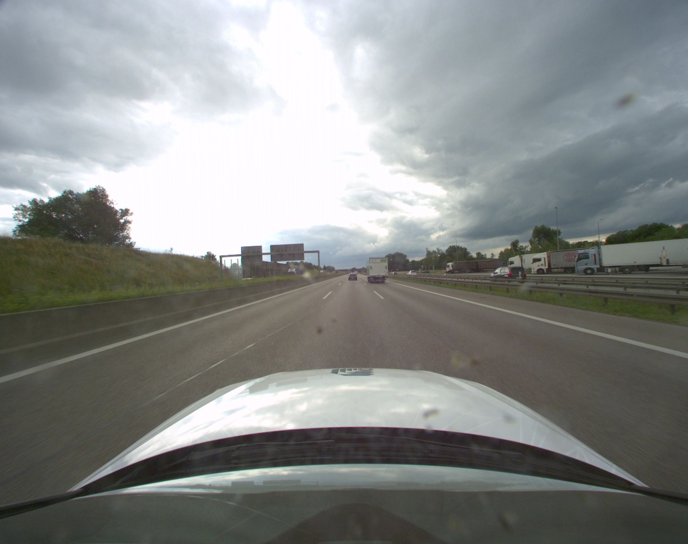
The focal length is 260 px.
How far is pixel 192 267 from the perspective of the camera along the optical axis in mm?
63580

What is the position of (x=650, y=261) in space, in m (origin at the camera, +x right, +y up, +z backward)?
(38.03, 1.13, -32.44)

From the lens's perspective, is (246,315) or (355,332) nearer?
(355,332)

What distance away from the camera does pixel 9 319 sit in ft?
15.3

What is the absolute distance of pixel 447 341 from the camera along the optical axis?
5531 millimetres

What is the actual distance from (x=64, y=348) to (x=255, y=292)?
10788mm

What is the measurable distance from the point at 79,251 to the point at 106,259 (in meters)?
3.24

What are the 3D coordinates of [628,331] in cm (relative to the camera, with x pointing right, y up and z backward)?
(657, -142, -604)

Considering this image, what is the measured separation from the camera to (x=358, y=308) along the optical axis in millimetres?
10728

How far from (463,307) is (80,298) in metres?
12.3

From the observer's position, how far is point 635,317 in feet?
25.3

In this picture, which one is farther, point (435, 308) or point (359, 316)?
point (435, 308)

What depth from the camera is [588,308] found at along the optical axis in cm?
940

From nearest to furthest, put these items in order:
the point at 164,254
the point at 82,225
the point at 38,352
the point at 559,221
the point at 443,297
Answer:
the point at 38,352
the point at 443,297
the point at 559,221
the point at 164,254
the point at 82,225

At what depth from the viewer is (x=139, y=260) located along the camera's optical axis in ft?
164

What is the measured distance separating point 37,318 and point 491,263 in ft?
293

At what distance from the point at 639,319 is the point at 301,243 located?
6322 cm

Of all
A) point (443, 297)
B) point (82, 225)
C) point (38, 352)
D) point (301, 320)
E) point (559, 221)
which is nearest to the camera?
point (38, 352)

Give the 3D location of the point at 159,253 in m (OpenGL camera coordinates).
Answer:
(-43.29, 3.75, -58.82)

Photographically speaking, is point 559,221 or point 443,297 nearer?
point 443,297

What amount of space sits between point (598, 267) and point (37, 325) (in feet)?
168

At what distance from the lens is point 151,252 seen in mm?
58027

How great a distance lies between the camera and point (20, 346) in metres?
4.71
